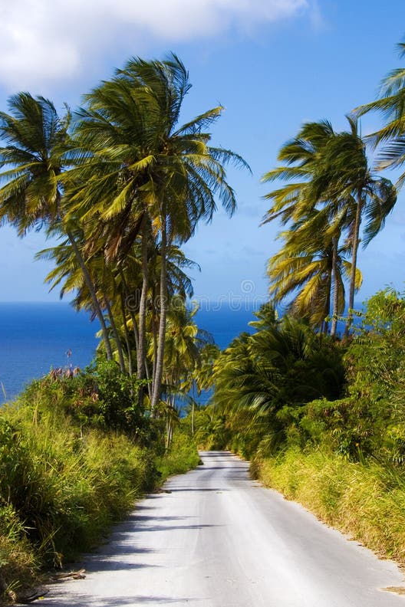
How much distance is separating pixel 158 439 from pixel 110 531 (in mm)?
13535

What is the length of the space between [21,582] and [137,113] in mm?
18162

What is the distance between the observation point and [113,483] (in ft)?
37.2

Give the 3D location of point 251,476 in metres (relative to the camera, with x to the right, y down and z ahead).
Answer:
(1.99, 6.96, 26.04)

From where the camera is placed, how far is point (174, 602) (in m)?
5.92

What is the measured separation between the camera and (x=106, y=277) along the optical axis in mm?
28598

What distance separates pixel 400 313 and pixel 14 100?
19417 millimetres

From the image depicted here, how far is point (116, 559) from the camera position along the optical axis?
807 cm

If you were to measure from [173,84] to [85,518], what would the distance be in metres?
17.6

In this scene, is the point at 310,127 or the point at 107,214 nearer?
the point at 107,214

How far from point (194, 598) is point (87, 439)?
736 centimetres

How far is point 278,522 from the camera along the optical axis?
1150 cm

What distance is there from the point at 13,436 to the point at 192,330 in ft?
123

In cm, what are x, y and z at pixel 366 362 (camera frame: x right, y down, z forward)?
(250, 91, 985)

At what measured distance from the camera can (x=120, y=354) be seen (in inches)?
1088

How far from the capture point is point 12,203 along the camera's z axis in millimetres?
24432

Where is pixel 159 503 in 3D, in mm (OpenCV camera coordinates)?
(-976, 4503, 14615)

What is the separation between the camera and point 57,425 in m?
13.0

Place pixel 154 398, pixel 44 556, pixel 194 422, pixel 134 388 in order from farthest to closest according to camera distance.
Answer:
pixel 194 422 > pixel 154 398 > pixel 134 388 > pixel 44 556

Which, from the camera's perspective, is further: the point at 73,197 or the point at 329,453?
the point at 73,197

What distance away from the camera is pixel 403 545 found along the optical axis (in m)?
8.13

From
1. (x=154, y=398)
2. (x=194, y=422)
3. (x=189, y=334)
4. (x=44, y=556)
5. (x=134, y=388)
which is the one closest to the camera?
(x=44, y=556)

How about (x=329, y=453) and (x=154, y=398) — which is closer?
(x=329, y=453)
